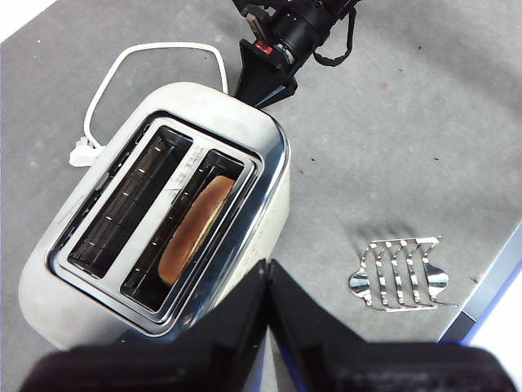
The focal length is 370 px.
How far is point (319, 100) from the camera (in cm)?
54.8
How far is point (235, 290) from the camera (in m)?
0.104
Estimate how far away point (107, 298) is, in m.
0.289
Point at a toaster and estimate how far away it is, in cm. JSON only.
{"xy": [91, 287], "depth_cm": 29.3}
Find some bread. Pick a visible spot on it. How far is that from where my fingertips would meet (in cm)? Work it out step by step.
Where the fingertips would meet: pixel (270, 285), depth ≈ 12.3 cm
Bread: pixel (191, 233), depth ≈ 28.7 cm
Ahead = object depth - fingertip depth = 28.7 - 12.3 = 16.4 cm
Right of the fingertips ≈ -6.0 cm
Down from the fingertips ≈ -0.1 cm
Straight-line distance = sqrt(ahead^2 + right^2 + down^2) = sqrt(16.4^2 + (-6.0)^2 + (-0.1)^2) = 17.5 cm
